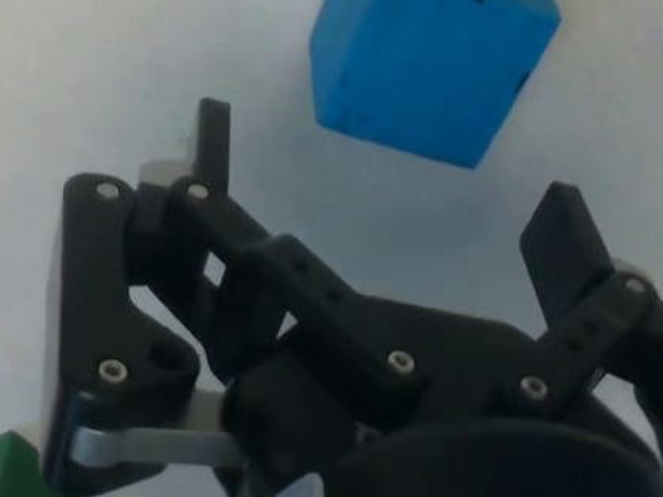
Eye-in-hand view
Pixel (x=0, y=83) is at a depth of 12.1 inches.
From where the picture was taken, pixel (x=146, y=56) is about 12.0 inches away.
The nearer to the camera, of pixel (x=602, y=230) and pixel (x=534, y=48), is pixel (x=534, y=48).
